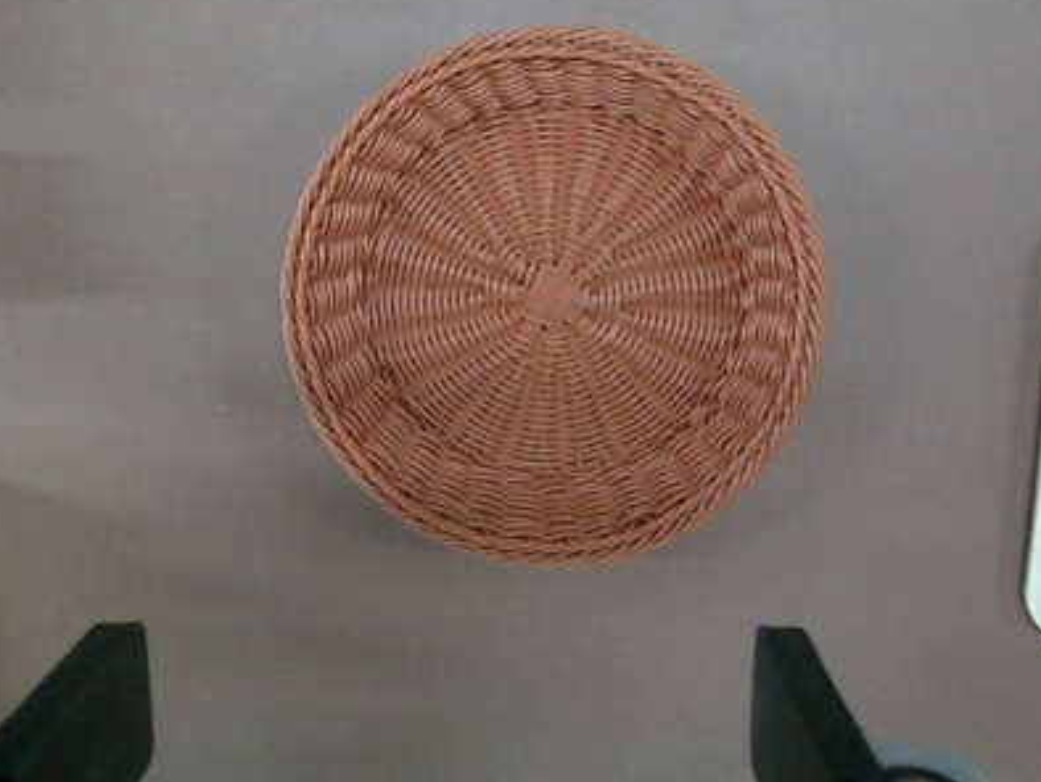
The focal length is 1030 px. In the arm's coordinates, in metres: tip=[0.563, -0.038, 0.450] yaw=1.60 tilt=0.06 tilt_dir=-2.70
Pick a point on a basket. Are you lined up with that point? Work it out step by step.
Basket: pixel (556, 291)
Going straight down, the gripper lands at: (529, 318)
Offset right in the picture ~ 0.015 m
Offset up in the picture ~ 0.016 m
Picture right, in the arm's axes = (cos(yaw), sin(yaw)) = (cos(1.60), sin(1.60)) = (-0.029, 1.000)
Picture up, in the arm's axes = (-sin(yaw), cos(yaw)) = (-1.000, -0.029)
Move = offset right * picture right + offset up * picture up = 0.015 * (-0.029, 1.000) + 0.016 * (-1.000, -0.029) = (-0.016, 0.015) m
Goal = tip + move = (0.563, -0.038) + (-0.016, 0.015) = (0.547, -0.023) m
Distance to move = sqrt((-0.016)**2 + 0.015**2) = 0.022 m
Lined up (within 0.02 m)? 0.022 >= 0.02, so no
